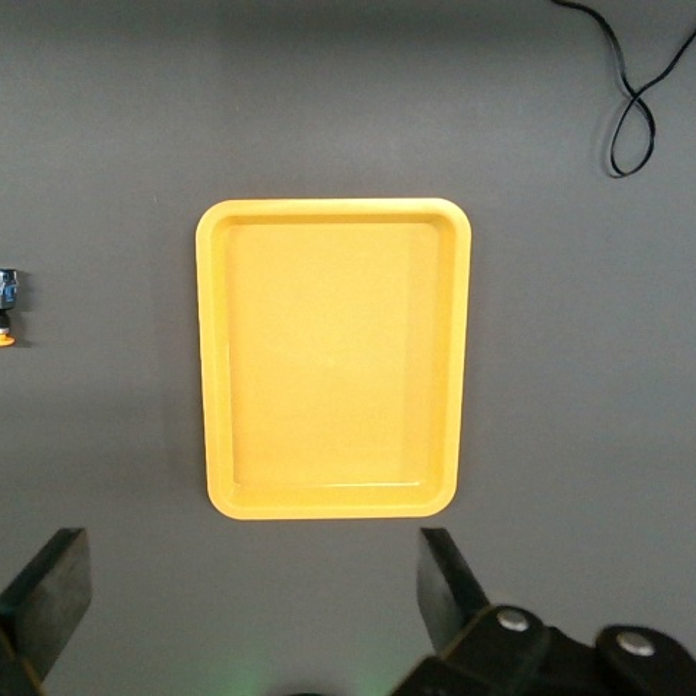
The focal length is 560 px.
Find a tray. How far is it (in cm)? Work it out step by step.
Pixel: (331, 300)
Edges: (333, 200), (333, 516)
Size in pixels = 516 - 200 = 316 px
True size ~ 33.2 cm
Distance = focal length * true size / size in pixels = 560 * 33.2 / 316 = 58.8 cm
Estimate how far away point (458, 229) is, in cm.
54.0
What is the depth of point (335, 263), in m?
0.57
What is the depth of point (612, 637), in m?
0.10
